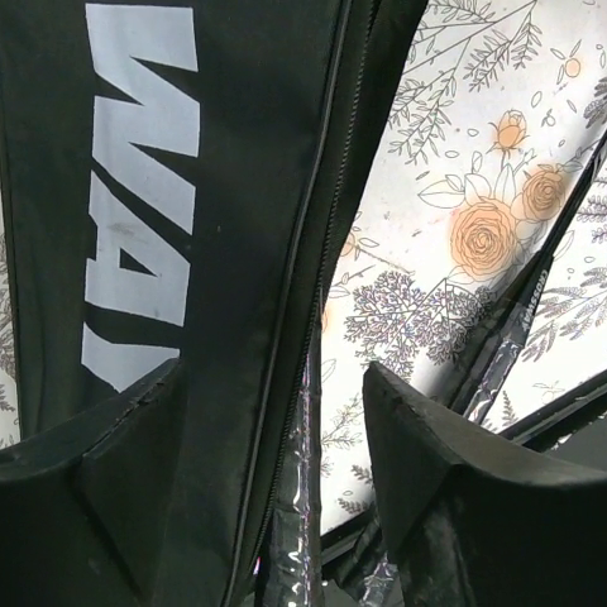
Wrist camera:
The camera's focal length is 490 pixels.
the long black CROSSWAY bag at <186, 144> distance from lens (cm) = 21
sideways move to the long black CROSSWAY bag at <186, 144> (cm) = 4 left
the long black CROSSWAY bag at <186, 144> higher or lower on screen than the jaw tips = higher
